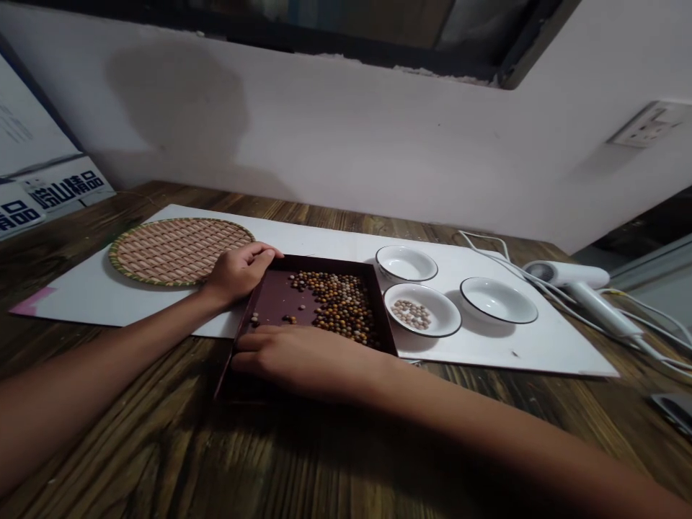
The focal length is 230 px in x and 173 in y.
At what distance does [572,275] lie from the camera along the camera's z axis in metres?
0.503

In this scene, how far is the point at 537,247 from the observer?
28.07 inches

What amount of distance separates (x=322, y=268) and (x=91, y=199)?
2.181 ft

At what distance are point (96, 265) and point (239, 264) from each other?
0.798 feet

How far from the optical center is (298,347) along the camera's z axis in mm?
188

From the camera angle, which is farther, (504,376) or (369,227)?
(369,227)

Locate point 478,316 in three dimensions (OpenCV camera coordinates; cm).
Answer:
(21.5, 12.3, 39.3)

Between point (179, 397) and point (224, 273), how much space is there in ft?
0.575

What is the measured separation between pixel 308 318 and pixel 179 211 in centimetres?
43.2

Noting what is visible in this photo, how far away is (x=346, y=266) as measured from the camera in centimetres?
42.0

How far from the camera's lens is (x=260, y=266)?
0.291m

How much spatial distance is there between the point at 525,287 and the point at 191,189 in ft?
2.759

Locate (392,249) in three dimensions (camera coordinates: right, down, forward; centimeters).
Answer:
(8.6, -2.4, 43.9)

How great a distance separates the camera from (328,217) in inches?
23.57

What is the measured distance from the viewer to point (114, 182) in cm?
56.9

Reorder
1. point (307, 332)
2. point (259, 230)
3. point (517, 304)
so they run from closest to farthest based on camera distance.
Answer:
point (307, 332) → point (517, 304) → point (259, 230)

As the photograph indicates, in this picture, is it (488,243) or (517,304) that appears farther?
(488,243)

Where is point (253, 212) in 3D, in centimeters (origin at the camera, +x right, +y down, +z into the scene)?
(-23.3, -15.8, 54.6)

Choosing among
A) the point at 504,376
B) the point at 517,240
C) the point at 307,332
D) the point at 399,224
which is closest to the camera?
the point at 307,332

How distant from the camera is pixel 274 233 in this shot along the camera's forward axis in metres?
0.485

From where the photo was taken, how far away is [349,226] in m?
0.583

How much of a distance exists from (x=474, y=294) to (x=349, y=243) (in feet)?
0.861
